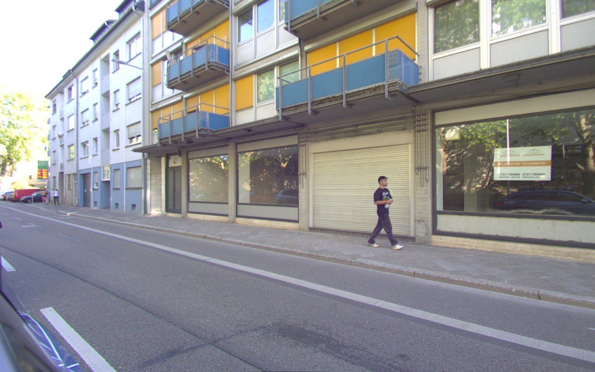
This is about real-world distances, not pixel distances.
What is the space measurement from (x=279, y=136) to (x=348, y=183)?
11.1 feet

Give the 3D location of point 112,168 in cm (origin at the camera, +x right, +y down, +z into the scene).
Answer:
(-1332, -119, 2281)

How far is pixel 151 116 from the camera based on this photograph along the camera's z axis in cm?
1857

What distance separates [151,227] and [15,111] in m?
88.8

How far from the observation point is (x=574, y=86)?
237 inches

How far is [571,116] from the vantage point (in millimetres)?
6646

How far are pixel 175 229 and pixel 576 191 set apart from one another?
20.1 metres

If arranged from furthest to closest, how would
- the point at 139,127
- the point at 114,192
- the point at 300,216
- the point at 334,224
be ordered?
1. the point at 114,192
2. the point at 139,127
3. the point at 300,216
4. the point at 334,224

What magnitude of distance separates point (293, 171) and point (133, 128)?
35.8 ft

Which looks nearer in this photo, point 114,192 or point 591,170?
point 591,170

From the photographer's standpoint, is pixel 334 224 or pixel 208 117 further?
pixel 208 117

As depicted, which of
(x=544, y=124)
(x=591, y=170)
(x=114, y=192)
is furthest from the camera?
(x=114, y=192)

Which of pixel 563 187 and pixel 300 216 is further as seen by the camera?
pixel 563 187

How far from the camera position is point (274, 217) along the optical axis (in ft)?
38.2

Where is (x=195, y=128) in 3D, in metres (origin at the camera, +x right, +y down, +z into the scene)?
(-3.93, -2.23, 12.50)

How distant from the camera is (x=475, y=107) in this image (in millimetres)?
7219

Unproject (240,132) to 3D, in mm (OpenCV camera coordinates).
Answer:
(-1997, -1947, 11886)

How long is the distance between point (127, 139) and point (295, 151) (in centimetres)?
1439

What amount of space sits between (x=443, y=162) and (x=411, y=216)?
1630 millimetres

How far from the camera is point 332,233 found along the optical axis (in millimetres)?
9792

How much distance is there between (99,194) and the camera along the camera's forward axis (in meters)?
24.7

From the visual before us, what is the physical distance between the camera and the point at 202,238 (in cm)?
1039

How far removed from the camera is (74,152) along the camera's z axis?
29.5 metres
